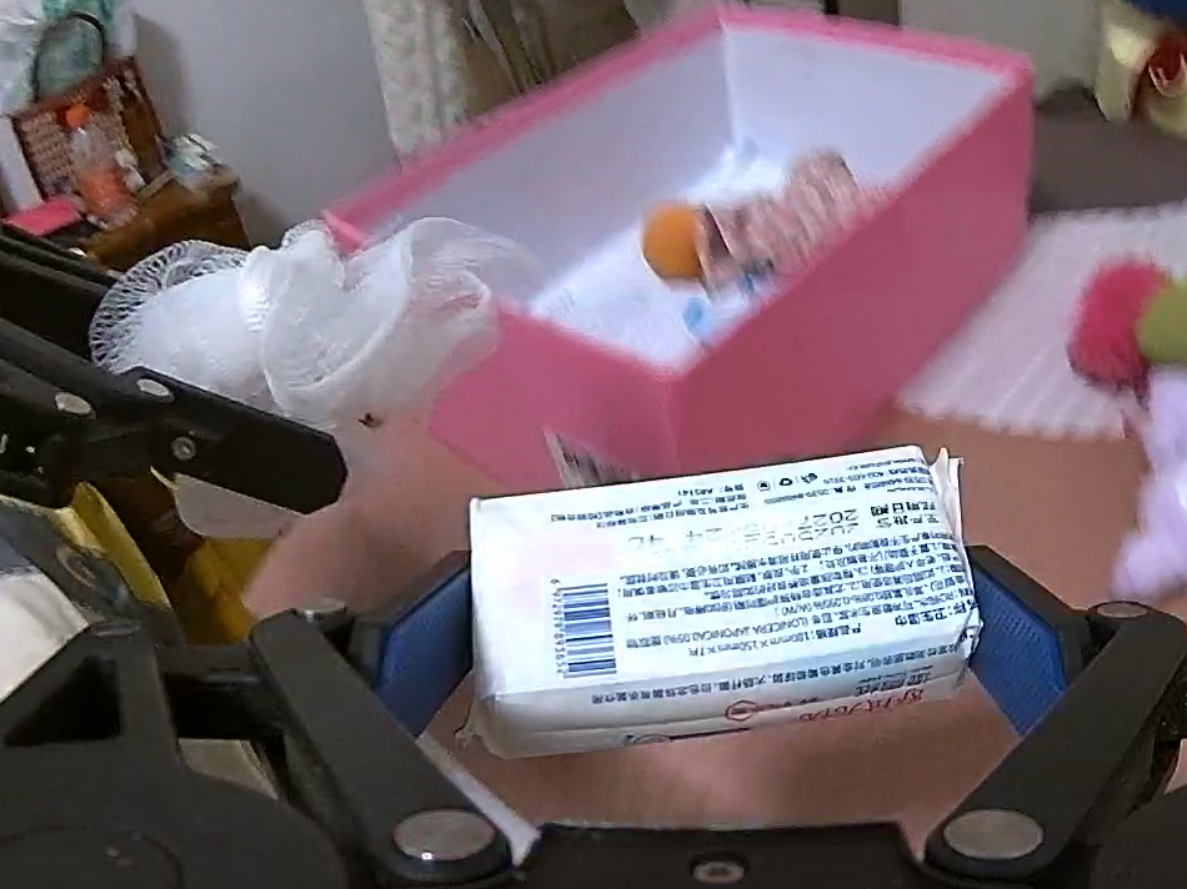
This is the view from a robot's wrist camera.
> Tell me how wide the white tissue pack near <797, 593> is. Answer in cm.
about 3.7 centimeters
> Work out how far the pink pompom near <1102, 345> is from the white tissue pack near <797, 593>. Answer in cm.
about 30.6 centimeters
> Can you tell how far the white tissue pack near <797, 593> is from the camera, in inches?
about 4.9 inches
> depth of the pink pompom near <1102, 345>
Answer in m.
about 0.383 meters
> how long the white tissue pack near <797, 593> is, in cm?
about 6.9 centimeters
